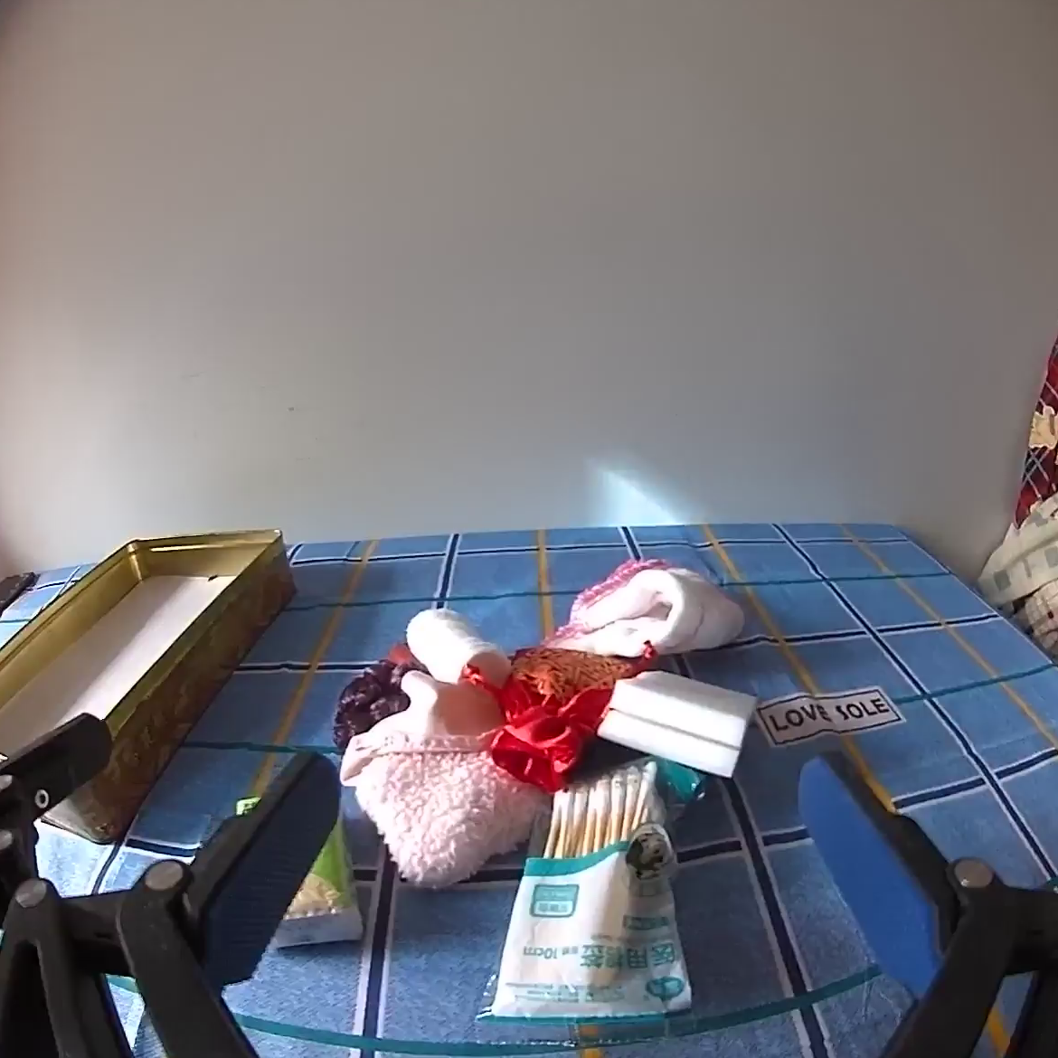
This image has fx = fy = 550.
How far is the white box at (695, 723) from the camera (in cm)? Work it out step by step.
True size: about 5.6 cm
Edge pixels: (612, 696), (743, 739)
Size in pixels = sqrt((743 - 612)^2 + (739 - 696)^2) = 138 px
Distance = focal length * true size / size in pixels = 550 * 5.6 / 138 = 22.3 cm
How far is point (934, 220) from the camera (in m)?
0.38
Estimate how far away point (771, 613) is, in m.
0.39
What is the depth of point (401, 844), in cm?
19.5
